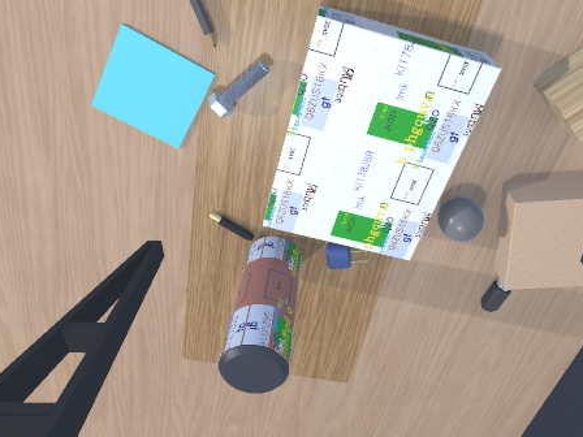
to get to the can, which way does the gripper go and how far on each axis
Answer in cm. Left: 6.1 cm, then down: 19.9 cm, then forward: 16.7 cm
What forward distance along the gripper's axis separates the fingertips from the tile seen at (151, 86) (cm)? 26.6 cm
What's the along-axis gap between the gripper tips and the box seen at (375, 133) (cm)? 22.6 cm
Is the gripper pointing at the box seen at (375, 133) tightly enough, meaning within 4 cm? No
